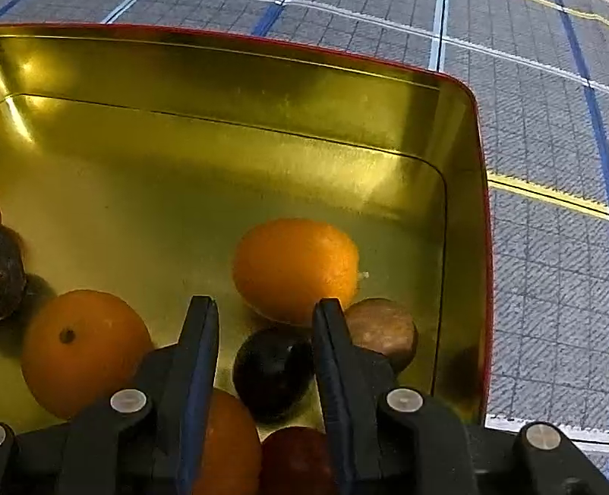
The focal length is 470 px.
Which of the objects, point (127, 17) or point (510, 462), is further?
point (127, 17)

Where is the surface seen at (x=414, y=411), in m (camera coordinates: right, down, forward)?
(0.019, 0.029, 0.077)

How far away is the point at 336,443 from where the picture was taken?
0.259ft

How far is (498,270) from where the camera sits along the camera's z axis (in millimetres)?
175

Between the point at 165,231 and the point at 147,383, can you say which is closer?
the point at 147,383

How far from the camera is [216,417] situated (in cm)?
10.5

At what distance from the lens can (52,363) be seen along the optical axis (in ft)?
0.37

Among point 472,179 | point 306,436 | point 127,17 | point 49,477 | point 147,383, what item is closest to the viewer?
point 49,477

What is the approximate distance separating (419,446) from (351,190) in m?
0.13

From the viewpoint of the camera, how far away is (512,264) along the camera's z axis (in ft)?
0.58

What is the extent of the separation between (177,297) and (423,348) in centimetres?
8.7

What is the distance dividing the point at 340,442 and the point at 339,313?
0.04 metres

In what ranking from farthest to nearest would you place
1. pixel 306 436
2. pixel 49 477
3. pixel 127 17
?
pixel 127 17
pixel 306 436
pixel 49 477

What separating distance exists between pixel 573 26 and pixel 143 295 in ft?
1.15

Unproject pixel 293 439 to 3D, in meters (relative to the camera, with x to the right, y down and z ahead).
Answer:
(-0.002, 0.051, 0.117)

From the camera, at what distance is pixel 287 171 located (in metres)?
0.19

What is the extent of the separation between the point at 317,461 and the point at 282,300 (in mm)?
48

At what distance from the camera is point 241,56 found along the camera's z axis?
0.560 feet

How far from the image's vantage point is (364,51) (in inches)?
9.66

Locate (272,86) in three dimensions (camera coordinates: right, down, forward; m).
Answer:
(-0.012, -0.065, 0.181)

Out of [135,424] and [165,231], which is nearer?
[135,424]

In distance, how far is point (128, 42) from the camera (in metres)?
0.17

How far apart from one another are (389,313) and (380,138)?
0.09 m
